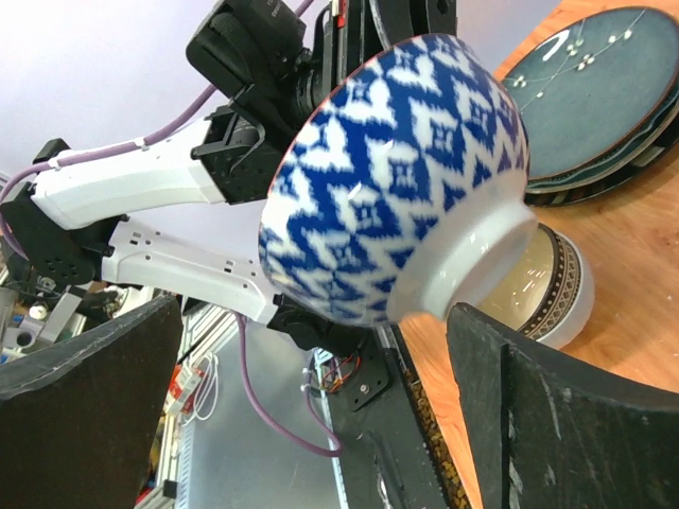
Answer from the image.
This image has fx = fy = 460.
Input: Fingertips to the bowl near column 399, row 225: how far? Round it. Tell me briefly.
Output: Roughly 4 cm.
